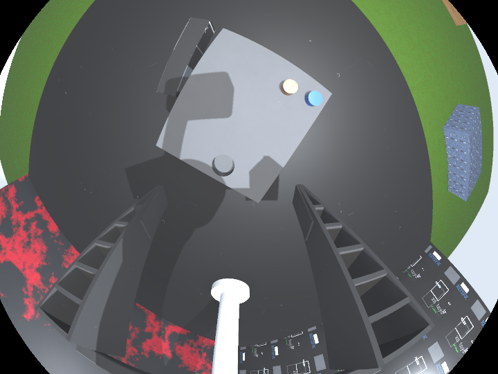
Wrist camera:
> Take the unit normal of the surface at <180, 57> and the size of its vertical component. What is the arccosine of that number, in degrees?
About 0 degrees
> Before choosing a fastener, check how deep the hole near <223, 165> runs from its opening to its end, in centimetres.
About 1.6 centimeters
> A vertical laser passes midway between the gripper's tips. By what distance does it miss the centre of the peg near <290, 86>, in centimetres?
About 10.6 centimeters
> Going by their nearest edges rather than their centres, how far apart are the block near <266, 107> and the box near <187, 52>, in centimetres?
About 0.4 centimeters
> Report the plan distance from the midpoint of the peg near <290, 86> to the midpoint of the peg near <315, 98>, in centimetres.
About 3.1 centimeters
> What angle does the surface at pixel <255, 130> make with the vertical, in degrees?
About 90 degrees
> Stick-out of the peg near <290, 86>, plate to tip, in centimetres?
About 1.5 centimeters
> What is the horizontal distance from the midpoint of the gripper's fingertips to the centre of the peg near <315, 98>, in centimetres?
About 11.8 centimeters
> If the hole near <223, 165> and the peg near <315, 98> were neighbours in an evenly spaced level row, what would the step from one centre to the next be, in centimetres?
About 13.3 centimeters
